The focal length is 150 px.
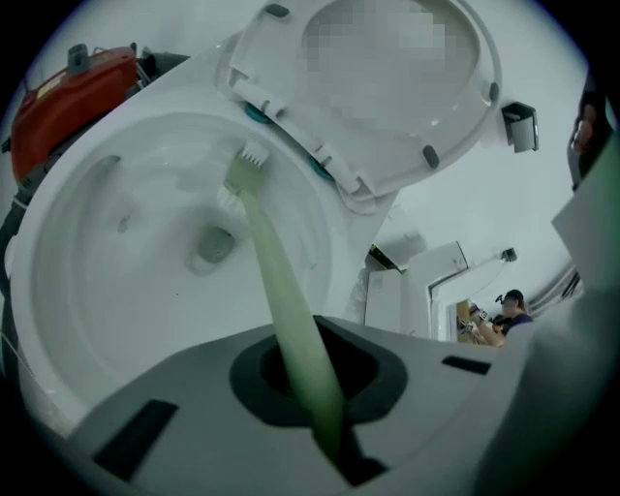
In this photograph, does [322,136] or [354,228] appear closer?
[322,136]

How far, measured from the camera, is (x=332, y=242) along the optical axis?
0.206m

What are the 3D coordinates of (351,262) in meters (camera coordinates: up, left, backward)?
(-0.022, -0.060, -0.214)

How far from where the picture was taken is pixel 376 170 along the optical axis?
20.5cm

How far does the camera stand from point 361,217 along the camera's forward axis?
0.838ft

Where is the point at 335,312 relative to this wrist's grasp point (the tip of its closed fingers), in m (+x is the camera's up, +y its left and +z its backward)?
(-0.027, -0.022, -0.060)

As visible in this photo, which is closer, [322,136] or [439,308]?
[322,136]

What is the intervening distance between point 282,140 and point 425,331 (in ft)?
2.810

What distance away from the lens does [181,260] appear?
222 millimetres

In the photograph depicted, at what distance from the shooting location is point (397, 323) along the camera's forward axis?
0.689m

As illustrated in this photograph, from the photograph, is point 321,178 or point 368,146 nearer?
point 368,146

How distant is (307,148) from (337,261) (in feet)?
0.591

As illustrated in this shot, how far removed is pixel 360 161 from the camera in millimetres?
202

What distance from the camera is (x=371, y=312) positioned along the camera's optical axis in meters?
0.826

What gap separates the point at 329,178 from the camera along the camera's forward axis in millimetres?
240

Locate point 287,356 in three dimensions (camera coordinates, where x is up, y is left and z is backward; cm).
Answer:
(-6.6, 1.5, -7.7)

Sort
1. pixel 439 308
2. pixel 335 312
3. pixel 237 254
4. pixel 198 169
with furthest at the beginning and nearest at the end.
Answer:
pixel 439 308 > pixel 237 254 > pixel 198 169 > pixel 335 312

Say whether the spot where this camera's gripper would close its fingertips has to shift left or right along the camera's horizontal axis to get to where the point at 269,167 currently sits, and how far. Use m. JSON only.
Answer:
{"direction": "left", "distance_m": 0.078}

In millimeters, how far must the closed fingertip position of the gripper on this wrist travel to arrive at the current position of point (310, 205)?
172

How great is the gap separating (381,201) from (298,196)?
14.6 cm

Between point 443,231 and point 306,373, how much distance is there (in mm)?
1054

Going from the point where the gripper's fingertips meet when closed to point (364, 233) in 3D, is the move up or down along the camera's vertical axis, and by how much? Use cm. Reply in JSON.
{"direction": "up", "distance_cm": 7.6}

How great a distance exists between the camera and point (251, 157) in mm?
188

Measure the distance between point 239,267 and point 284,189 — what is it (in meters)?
0.186

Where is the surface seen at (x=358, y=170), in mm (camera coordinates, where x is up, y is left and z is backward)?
(123, -77, -212)

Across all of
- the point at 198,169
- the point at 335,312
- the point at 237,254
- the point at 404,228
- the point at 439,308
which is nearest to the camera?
the point at 335,312

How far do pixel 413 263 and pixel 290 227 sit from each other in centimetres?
80.5
